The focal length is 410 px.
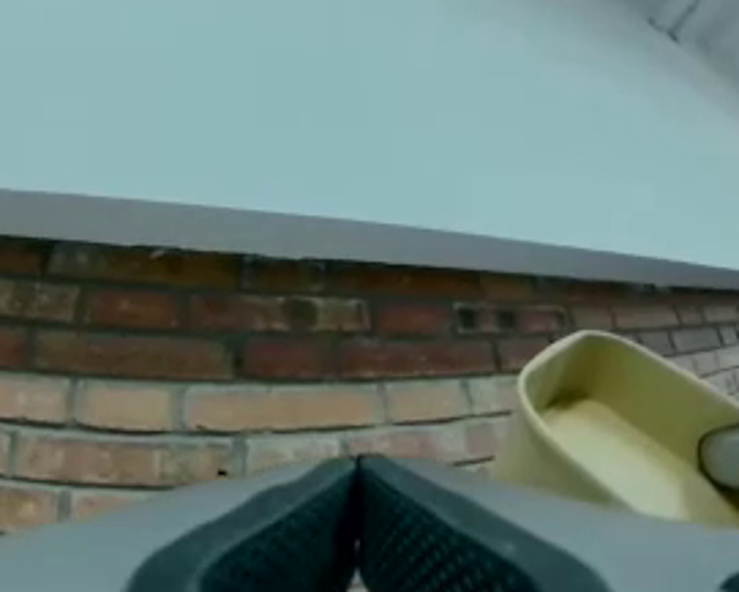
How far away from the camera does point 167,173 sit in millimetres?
358

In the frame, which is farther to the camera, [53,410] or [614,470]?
[53,410]

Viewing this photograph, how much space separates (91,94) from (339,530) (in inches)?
18.72

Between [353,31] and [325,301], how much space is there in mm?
416

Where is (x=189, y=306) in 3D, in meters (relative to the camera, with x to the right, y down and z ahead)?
(-0.210, 0.015, 0.457)

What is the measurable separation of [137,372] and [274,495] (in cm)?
39.4

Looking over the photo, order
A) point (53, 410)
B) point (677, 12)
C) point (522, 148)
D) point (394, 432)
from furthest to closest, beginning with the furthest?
1. point (677, 12)
2. point (522, 148)
3. point (394, 432)
4. point (53, 410)

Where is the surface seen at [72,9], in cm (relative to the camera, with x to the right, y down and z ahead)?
(-39.0, -37.1, 38.9)

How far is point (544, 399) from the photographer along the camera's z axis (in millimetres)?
199

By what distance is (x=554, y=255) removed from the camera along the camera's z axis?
545mm

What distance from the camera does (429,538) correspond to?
3.33 inches

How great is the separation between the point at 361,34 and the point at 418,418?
56.3 centimetres

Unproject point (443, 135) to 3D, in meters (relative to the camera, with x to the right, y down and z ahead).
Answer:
(0.100, -0.215, 0.522)

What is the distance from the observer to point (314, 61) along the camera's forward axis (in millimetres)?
496

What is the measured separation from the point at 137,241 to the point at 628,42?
1.586m

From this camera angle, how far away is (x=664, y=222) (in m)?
0.665

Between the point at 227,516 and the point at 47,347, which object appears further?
the point at 47,347

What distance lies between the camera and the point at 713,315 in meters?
0.855

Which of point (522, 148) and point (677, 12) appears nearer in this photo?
point (522, 148)

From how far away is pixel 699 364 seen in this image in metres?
0.760

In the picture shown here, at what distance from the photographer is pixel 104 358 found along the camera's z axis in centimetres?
40.0

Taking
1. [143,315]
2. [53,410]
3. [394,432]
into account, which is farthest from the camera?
[394,432]

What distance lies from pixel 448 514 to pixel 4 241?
22.32 inches
